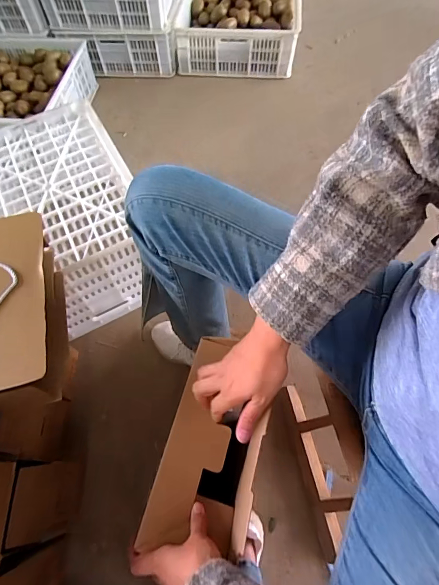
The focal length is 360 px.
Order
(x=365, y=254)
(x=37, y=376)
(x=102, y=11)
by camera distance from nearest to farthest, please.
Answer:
(x=365, y=254) → (x=37, y=376) → (x=102, y=11)

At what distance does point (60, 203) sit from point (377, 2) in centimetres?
146.0

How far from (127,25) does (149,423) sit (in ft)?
3.90

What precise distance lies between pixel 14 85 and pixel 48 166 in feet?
1.88

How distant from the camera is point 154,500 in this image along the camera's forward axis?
0.49 meters

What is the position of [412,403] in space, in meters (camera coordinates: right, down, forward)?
(0.181, 0.104, 0.362)

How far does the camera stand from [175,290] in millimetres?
568

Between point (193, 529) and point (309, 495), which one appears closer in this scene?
point (193, 529)

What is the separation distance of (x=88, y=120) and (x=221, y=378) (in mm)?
732

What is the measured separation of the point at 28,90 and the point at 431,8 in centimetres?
151.7

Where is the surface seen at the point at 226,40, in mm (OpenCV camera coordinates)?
(18, -818, 1105)

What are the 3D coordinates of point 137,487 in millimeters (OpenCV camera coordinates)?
(-186, 423, 805)

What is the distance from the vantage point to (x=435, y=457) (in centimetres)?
35.4

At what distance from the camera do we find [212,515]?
50.0 centimetres

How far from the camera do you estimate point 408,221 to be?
1.210ft

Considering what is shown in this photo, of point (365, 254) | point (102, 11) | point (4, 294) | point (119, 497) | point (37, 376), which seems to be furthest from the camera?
point (102, 11)

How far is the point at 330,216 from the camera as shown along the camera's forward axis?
35.7 cm

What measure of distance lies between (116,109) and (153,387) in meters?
0.95

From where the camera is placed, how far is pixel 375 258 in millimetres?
380

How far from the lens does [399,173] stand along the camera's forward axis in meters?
0.32

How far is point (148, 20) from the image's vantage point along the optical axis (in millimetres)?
1049

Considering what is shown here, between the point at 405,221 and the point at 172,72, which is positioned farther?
the point at 172,72

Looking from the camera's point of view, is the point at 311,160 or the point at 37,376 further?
the point at 311,160
